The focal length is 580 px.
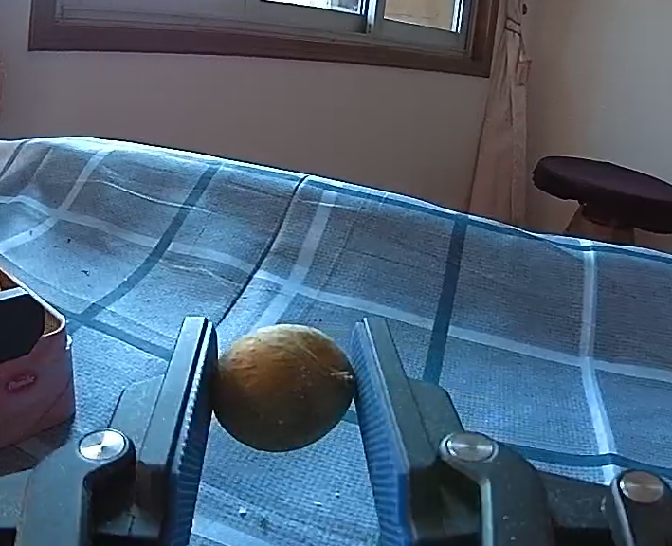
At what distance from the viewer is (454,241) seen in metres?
0.423

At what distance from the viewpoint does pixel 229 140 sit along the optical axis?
1.501 meters

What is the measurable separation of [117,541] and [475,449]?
51 mm

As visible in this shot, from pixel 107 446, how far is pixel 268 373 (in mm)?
37

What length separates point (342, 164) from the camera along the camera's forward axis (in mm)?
1850

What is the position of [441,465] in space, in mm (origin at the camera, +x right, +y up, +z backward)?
(15, -28, -80)

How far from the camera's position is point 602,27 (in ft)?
7.005

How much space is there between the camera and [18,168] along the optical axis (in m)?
0.477

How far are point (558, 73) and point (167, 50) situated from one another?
1.778 meters

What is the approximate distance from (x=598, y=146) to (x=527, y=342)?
2221 mm

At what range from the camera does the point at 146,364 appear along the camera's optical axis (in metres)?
0.304

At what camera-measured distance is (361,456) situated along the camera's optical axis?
0.269 m

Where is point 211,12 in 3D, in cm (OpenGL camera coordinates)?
(-31.3, 66.2, -136.0)

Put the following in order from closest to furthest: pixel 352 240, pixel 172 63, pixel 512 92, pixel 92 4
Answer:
pixel 352 240, pixel 92 4, pixel 172 63, pixel 512 92

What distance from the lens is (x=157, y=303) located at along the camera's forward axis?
0.365 meters

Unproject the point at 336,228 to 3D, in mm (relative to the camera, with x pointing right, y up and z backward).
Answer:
(0, 32, -431)

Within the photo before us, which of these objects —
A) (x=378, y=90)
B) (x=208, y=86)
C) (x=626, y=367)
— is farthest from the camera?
(x=378, y=90)

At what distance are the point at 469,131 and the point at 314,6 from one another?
963mm

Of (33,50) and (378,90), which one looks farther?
(378,90)

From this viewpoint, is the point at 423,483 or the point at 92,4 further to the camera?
the point at 92,4

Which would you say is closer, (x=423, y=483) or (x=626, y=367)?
(x=423, y=483)

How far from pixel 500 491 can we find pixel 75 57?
4.211 ft

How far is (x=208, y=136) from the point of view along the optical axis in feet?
4.739
